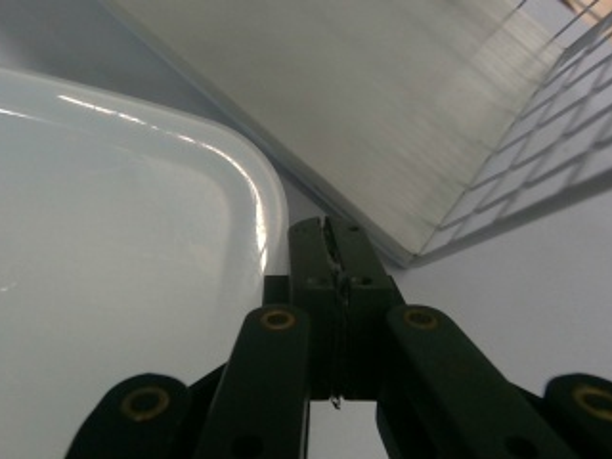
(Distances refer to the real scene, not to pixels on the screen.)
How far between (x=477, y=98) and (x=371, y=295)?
16.3cm

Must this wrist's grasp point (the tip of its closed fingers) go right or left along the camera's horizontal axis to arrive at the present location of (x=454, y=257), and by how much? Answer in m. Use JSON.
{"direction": "right", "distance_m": 0.064}

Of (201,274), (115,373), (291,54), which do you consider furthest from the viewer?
(291,54)

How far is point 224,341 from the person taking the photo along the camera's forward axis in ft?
0.509

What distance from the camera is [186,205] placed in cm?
16.6

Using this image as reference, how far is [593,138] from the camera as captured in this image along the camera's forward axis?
9.20 inches

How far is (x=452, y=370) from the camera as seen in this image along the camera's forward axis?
0.061 meters

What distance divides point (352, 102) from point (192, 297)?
0.110 metres

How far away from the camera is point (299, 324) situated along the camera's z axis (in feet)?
0.231

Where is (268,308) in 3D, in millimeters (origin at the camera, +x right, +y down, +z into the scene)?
(-7, 14, 75)

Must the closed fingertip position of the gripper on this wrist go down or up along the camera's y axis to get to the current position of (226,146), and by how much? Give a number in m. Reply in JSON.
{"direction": "up", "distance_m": 0.041}

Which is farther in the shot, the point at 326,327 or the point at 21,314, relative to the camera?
the point at 21,314

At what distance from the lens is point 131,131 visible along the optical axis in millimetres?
166

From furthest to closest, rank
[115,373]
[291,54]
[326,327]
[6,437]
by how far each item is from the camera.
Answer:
[291,54] → [115,373] → [6,437] → [326,327]

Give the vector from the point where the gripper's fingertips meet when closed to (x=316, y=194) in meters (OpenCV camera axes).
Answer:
(0.001, -0.022, 0.073)

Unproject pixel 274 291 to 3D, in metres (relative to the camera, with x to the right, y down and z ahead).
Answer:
(-0.007, 0.013, 0.089)

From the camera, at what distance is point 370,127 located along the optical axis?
0.613ft

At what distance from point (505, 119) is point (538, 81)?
0.035 metres

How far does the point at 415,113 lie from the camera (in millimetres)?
194

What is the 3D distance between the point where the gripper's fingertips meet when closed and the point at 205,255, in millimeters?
67

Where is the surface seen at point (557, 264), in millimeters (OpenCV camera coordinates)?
(123, 17, 208)

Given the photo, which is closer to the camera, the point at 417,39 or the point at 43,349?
the point at 43,349

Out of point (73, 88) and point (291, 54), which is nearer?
point (73, 88)

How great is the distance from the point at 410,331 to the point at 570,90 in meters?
0.232

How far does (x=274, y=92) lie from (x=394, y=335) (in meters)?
0.139

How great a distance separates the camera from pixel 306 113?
182 millimetres
